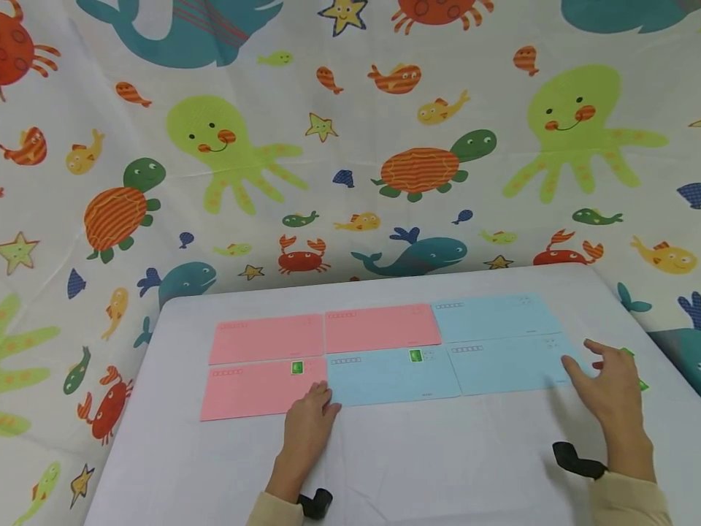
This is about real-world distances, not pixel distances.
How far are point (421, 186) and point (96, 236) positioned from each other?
0.62 m

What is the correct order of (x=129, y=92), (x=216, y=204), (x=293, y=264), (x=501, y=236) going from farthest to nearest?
(x=293, y=264) → (x=501, y=236) → (x=216, y=204) → (x=129, y=92)

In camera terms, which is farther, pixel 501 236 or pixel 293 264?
pixel 293 264

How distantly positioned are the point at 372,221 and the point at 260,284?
0.36 m

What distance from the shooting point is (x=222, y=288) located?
2.900ft

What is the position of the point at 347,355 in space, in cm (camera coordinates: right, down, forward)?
(-0.6, 20.7, 68.7)

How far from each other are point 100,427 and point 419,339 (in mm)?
634

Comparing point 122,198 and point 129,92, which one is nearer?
point 129,92

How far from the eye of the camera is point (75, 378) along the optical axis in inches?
21.01

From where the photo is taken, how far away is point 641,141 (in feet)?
2.01

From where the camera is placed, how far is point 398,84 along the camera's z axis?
549mm

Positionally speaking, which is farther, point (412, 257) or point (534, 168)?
point (412, 257)

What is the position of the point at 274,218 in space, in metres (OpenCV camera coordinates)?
(-0.173, -0.111, 0.767)

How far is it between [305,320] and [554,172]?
1.911 ft

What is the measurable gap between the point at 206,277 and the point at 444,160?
620 mm

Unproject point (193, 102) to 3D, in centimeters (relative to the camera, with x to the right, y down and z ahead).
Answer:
(-26.6, -30.0, 56.0)

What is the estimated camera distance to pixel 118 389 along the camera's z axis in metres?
0.66

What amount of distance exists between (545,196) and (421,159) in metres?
0.27

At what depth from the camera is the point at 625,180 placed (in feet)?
2.20

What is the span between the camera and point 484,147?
0.64 metres

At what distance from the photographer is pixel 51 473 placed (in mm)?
488

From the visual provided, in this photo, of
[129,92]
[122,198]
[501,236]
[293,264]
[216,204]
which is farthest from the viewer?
[293,264]

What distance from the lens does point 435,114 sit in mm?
589
